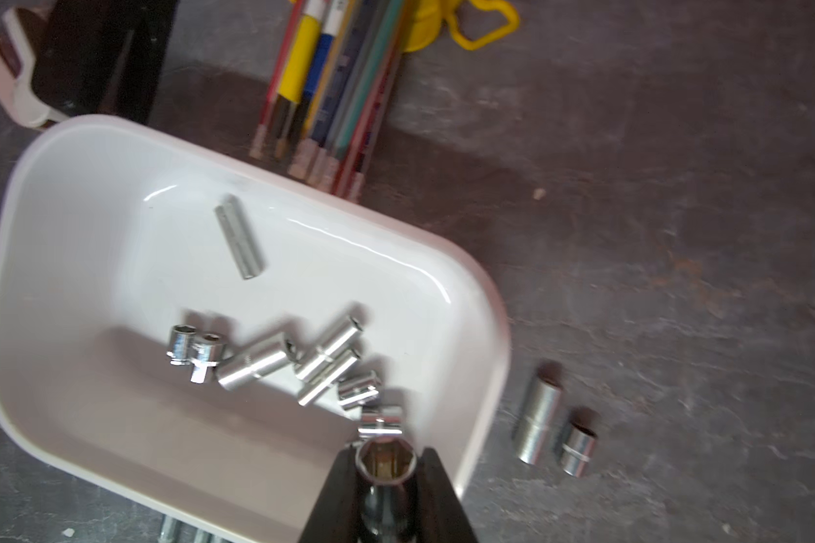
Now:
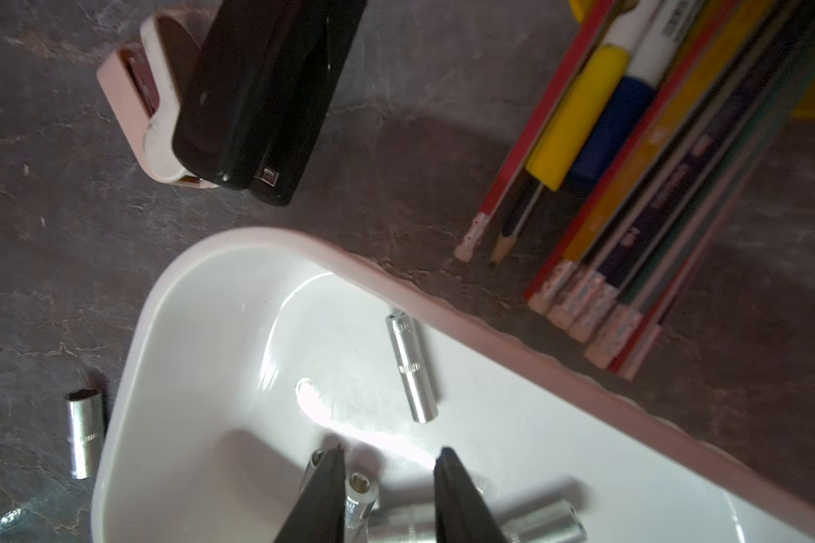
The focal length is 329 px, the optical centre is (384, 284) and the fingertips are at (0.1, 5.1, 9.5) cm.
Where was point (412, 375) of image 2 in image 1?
[235, 245]
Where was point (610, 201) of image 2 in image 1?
[317, 101]
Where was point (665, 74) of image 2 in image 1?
[339, 30]
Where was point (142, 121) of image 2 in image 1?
[10, 81]
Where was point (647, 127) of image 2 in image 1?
[329, 57]
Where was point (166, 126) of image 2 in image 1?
[29, 83]
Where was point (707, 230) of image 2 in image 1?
[365, 109]
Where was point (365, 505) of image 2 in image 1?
[213, 349]
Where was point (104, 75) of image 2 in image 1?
out of view
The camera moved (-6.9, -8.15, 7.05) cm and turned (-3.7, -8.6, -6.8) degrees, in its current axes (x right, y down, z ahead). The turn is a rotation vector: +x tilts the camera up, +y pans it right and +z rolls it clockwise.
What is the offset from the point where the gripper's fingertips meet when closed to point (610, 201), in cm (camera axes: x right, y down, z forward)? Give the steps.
In image 1: (317, 101)
Lens distortion: small
With the camera's turn undone = (317, 101) rotated by (3.7, 8.6, 6.8) degrees = (389, 71)
Disparity in x = 389 − 610 = -221 px
Pixels from centre = 389 − 384 = 5 px
Depth = (focal length × move right − pixels from centre × move ahead) ÷ disparity = (329 × (-6.9) − 5 × 7.05) ÷ (-221) = (-2270.1 − 35.25) ÷ (-221) = -2305.35 ÷ (-221) = 10.4 cm
Right of the camera = (x − centre x) × depth ÷ focal length = (610 − 384) × 10.4 ÷ 329 = 7.1 cm
Down from the camera = (y − centre y) × depth ÷ focal length = (201 − 284) × 10.4 ÷ 329 = -2.6 cm
From the fingertips = (right, down, depth) − fingertips = (7.1, -2.6, 10.4) − (0.1, 5.1, 9.5) = (7.0, -7.7, 0.9) cm
If I closed now, would that point be between the fingertips? no
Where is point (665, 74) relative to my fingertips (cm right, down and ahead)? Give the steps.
In image 1: (339, 30)
Lens distortion: small
With the camera's turn undone = (339, 30) rotated by (3.7, 8.6, 6.8) degrees = (421, -6)
Disparity in x = 421 − 665 = -244 px
Pixels from centre = 421 − 384 = 37 px
Depth = (focal length × move right − pixels from centre × move ahead) ÷ disparity = (329 × (-6.9) − 37 × 7.05) ÷ (-244) = (-2270.1 − 260.85) ÷ (-244) = -2530.95 ÷ (-244) = 10.4 cm
Right of the camera ≈ 8.9 cm
Down from the camera ≈ -6.2 cm
From the fingertips = (right, down, depth) − fingertips = (8.9, -6.2, 10.4) − (0.1, 5.1, 9.5) = (8.8, -11.3, 0.9) cm
If I closed now, would that point be between the fingertips? no
